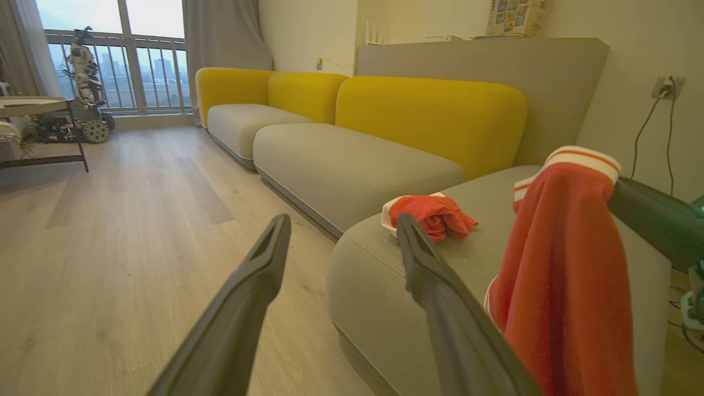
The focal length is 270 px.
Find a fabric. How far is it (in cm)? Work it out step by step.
Pixel: (221, 21)
Opposite edges: (187, 62), (270, 55)
Size in the image = sqrt((270 - 187)**2 + (62 - 55)**2) = 83 px
Actual size ~ 92.4 cm
Distance = focal length * actual size / size in the image = 270 * 92.4 / 83 = 300.6 cm
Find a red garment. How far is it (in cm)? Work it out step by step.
Pixel: (436, 210)
Opposite edges: (395, 203), (469, 229)
Size in the image = sqrt((469 - 395)**2 + (229 - 203)**2) = 78 px
Actual size ~ 14.5 cm
Distance = focal length * actual size / size in the image = 270 * 14.5 / 78 = 50.2 cm
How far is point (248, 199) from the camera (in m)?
1.485
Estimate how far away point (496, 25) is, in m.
1.394
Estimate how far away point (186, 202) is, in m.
1.415
